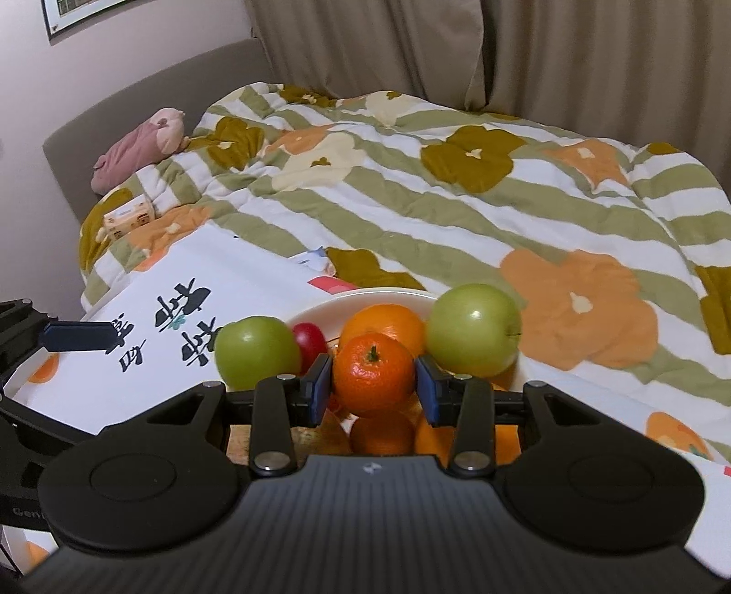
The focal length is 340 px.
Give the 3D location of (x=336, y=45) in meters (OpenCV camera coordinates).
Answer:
(-0.142, -1.007, 1.202)

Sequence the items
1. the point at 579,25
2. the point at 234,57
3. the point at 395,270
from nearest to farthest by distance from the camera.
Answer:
the point at 395,270, the point at 579,25, the point at 234,57

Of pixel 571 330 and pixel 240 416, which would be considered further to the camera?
pixel 571 330

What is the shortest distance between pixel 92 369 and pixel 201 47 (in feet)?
4.98

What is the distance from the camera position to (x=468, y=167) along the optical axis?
0.73 meters

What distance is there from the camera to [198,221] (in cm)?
81.8

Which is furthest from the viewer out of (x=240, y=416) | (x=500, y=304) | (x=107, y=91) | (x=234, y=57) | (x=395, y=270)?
(x=234, y=57)

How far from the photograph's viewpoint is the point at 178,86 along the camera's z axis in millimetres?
1040

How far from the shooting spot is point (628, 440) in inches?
2.03

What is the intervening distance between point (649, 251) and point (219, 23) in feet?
5.93

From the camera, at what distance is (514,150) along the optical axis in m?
0.69

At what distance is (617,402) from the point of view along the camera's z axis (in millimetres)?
198

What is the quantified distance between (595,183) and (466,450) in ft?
2.72

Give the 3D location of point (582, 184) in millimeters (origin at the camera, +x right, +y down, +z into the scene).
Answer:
(453, -207, 606)

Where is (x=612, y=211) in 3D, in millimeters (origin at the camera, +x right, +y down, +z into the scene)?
(459, -132, 516)

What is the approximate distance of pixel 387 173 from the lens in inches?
30.46

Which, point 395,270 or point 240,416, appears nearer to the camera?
point 240,416

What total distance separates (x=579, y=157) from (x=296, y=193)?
2.381 feet

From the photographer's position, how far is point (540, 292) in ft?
1.55

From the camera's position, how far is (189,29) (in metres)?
1.04

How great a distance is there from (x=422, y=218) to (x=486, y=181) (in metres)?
0.17

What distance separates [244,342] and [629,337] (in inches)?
19.31

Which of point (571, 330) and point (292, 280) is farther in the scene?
point (571, 330)
